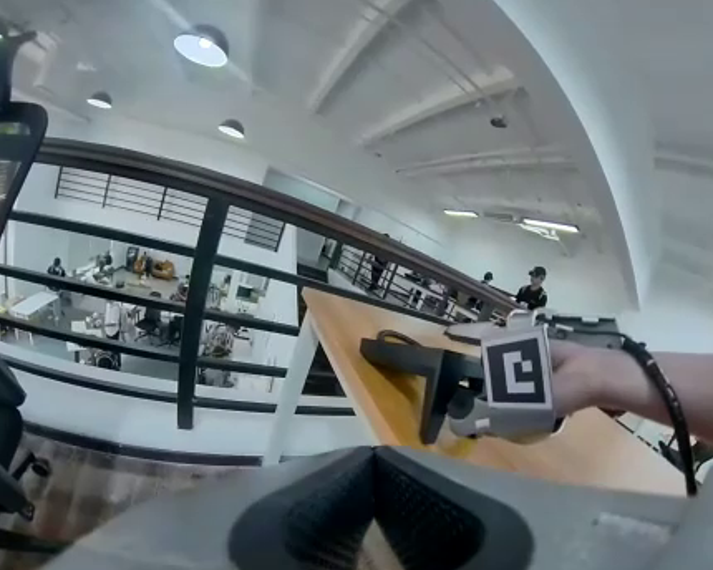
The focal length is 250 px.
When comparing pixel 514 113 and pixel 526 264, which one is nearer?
pixel 514 113

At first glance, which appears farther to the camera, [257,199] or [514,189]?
[514,189]

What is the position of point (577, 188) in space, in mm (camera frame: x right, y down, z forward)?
(3392, -1628, 3085)

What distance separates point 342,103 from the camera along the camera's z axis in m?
4.28

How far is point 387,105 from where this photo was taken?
12.850 feet

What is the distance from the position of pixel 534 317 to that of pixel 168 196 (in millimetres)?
6198

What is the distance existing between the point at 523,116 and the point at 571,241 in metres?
3.06

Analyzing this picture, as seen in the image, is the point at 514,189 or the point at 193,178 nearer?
the point at 193,178

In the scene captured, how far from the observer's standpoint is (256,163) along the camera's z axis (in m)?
4.66

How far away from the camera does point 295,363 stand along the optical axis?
2.465 feet

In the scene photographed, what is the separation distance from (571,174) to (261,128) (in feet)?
17.57

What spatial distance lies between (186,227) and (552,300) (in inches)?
294.56

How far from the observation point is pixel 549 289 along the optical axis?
4315 mm

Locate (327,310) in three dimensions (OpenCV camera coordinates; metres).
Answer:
(-0.072, 0.063, 0.617)

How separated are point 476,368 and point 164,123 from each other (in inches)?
232.29

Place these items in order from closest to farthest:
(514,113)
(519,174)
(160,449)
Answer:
(160,449)
(514,113)
(519,174)

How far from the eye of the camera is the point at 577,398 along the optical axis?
13.5 cm

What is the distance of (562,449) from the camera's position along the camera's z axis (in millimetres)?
316

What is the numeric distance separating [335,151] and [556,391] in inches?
231.65

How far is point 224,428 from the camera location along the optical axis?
0.89 metres

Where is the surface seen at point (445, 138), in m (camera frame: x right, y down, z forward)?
(1.520, -2.613, 4.049)

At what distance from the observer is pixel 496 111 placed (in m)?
2.78

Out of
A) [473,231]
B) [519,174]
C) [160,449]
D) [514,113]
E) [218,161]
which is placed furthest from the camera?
[473,231]
